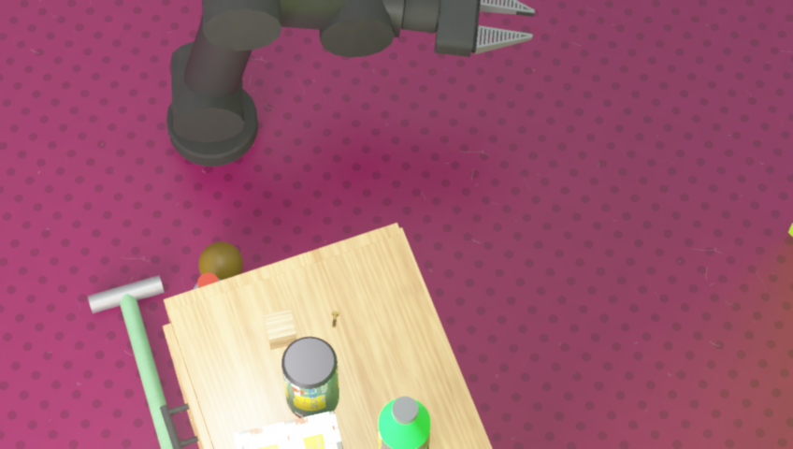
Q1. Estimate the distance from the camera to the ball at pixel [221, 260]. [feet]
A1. roughly 8.8 feet

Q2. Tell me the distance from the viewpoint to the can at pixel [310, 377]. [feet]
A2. roughly 6.9 feet

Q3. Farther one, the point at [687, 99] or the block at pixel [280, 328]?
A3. the point at [687, 99]

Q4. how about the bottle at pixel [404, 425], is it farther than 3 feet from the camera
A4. yes

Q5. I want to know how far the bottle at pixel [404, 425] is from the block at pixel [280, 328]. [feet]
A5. roughly 0.8 feet

